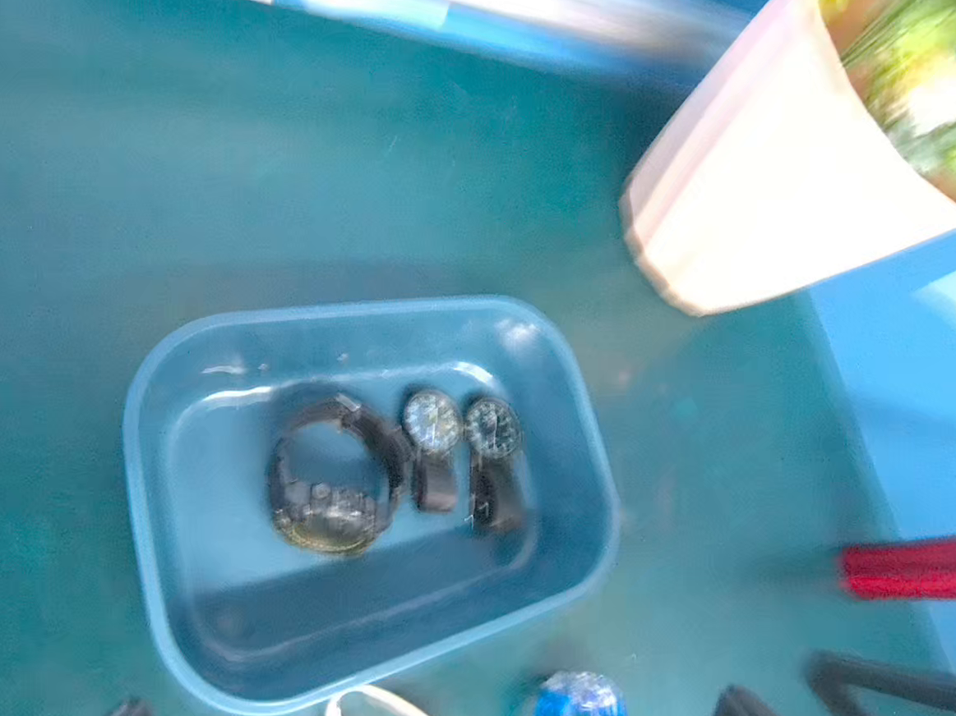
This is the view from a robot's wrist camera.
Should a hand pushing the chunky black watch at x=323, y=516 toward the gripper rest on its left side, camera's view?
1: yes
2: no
1
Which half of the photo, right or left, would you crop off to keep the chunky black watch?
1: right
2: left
1
